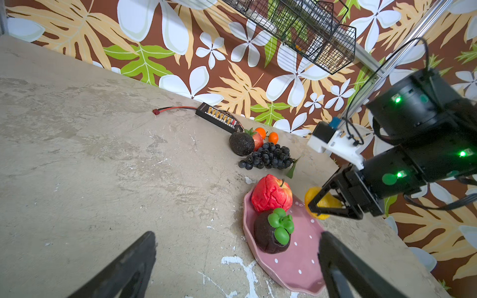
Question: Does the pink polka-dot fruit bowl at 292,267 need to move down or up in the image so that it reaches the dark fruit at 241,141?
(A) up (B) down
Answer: (A)

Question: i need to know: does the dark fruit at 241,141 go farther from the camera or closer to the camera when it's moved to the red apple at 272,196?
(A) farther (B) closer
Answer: (B)

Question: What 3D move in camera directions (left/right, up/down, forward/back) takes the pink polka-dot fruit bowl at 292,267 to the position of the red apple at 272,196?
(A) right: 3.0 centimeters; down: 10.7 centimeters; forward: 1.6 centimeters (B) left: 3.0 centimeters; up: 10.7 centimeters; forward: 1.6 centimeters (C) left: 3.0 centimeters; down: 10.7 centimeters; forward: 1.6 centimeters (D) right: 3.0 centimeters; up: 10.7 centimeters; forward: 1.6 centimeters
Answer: (B)

